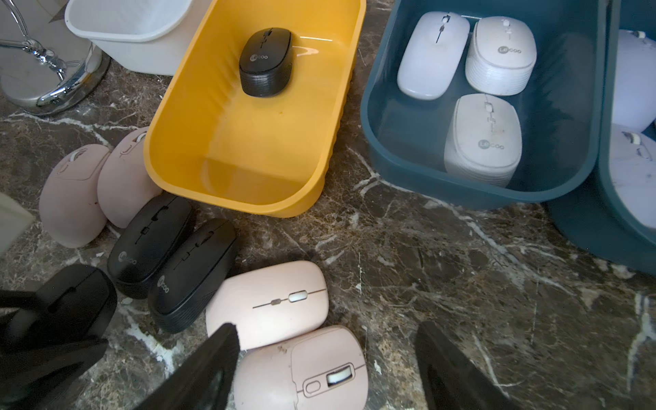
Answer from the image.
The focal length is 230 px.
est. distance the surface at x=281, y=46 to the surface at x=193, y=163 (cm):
15.4
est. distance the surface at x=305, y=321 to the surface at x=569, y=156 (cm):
22.8
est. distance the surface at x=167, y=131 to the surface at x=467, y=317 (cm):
30.8
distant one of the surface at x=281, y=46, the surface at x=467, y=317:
surface at x=281, y=46
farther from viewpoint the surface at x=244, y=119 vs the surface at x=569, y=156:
surface at x=244, y=119
